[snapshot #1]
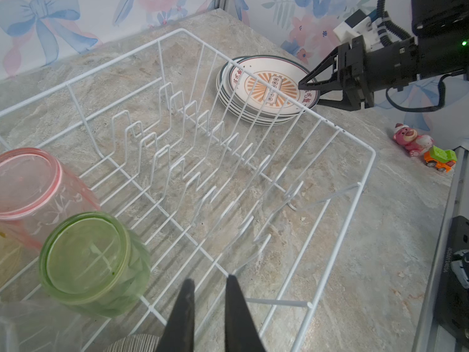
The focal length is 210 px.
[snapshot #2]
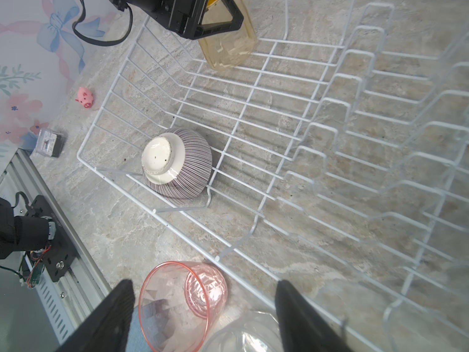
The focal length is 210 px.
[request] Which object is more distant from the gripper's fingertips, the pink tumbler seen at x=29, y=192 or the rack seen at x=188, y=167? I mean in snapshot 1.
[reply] The rack.
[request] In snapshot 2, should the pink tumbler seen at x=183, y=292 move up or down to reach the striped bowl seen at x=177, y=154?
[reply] Up.
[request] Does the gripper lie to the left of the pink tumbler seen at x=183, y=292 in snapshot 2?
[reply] No.
